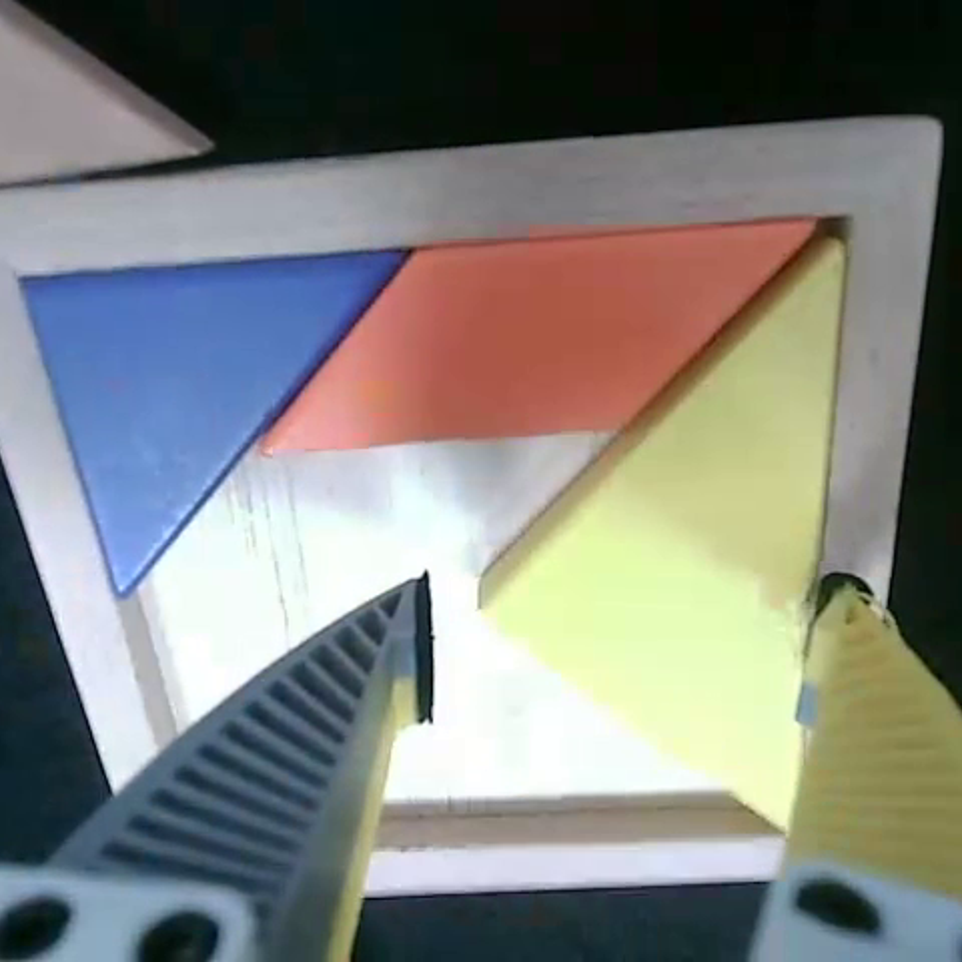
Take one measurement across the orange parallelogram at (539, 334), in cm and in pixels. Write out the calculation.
Actual size: about 2.6 cm
Opposite edges: (532, 239), (547, 433)
Apparent size = sqrt((547 - 532)^2 + (433 - 239)^2) = 195 px
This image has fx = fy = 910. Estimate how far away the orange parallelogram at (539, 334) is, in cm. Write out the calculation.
Distance from the camera = focal length * actual size / apparent size = 910 * 2.6 / 195 = 12.1 cm
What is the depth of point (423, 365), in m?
0.117
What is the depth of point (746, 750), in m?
0.146
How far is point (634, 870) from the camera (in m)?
0.154
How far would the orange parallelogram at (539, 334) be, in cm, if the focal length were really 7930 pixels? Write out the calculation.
Distance from the camera = focal length * actual size / apparent size = 7930 * 2.6 / 195 = 105.7 cm
